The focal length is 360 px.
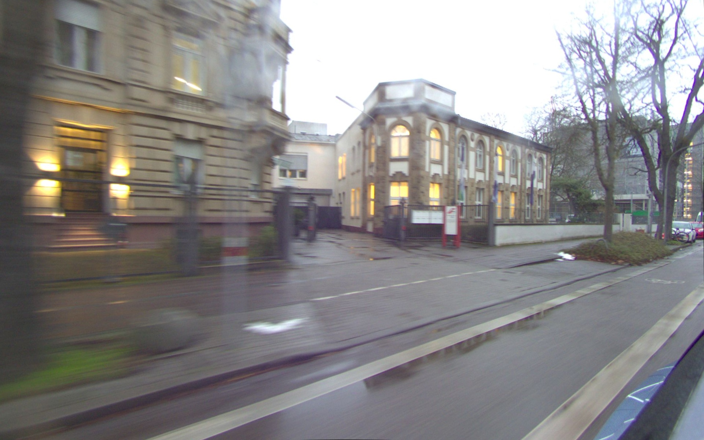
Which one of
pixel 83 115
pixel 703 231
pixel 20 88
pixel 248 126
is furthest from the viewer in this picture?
pixel 703 231

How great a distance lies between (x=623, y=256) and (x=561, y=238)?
837 centimetres

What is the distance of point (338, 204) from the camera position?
37.6 meters

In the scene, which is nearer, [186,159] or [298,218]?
[186,159]

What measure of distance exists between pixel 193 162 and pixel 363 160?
1473 cm

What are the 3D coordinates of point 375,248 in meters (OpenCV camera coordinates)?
(1.08, 1.23, 14.03)

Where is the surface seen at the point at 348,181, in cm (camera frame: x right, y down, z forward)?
(14, -292, 3243)

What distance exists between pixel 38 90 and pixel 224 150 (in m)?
11.2

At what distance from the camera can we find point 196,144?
1395 cm

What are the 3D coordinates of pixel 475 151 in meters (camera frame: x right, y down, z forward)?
(9.41, -4.53, 26.68)

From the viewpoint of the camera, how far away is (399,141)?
2325cm

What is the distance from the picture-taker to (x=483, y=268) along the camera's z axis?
10.6m

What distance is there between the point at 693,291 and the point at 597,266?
14.4ft

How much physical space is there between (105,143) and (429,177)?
56.5ft

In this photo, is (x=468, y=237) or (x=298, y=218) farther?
(x=298, y=218)

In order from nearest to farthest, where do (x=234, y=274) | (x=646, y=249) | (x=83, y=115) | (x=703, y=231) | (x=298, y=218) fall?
(x=234, y=274), (x=83, y=115), (x=646, y=249), (x=298, y=218), (x=703, y=231)

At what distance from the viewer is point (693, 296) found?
23.6ft

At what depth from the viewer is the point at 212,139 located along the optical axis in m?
14.1

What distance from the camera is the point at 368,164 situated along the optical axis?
85.9 ft

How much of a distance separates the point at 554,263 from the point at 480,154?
16.3 m

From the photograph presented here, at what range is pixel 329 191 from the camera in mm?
38502

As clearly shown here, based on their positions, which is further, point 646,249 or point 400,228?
point 400,228

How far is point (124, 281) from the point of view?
7.21m
